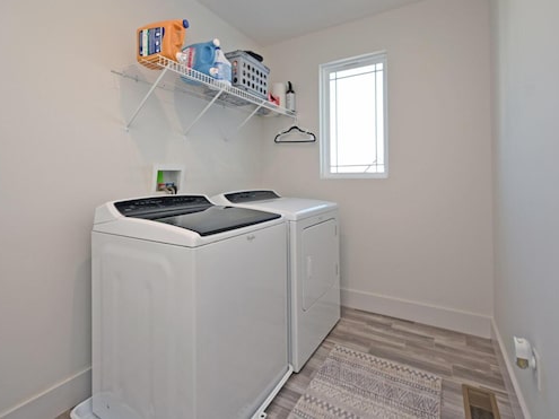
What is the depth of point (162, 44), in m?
1.474
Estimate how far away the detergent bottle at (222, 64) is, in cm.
176.1
